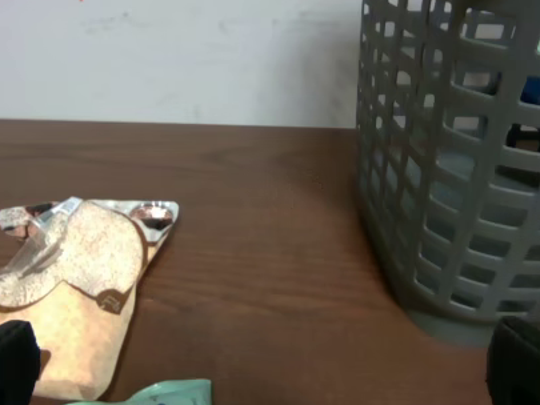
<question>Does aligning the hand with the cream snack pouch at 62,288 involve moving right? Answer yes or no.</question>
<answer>no</answer>
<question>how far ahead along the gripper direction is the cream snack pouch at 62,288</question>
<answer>It's 17.7 centimeters.</answer>
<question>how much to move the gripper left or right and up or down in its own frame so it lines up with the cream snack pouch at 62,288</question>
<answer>Go 12.9 centimeters to the left and 12.4 centimeters down.</answer>
